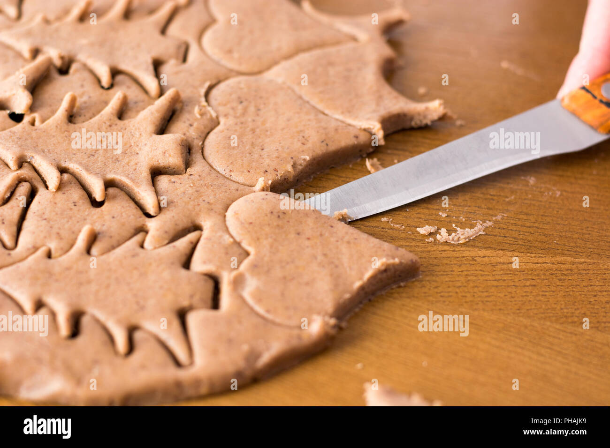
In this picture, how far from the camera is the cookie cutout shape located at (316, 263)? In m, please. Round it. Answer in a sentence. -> The cookie cutout shape located at (316, 263) appears at a camera distance of 0.23 metres.
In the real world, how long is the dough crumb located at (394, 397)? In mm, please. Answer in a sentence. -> Taking its longest dimension, the dough crumb located at (394, 397) measures about 21 millimetres.
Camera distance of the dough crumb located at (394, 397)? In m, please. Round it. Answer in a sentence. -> The dough crumb located at (394, 397) sits 0.22 metres from the camera.
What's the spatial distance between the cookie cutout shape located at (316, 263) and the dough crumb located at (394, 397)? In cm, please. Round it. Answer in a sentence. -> The Euclidean distance from the cookie cutout shape located at (316, 263) to the dough crumb located at (394, 397) measures 4 centimetres.
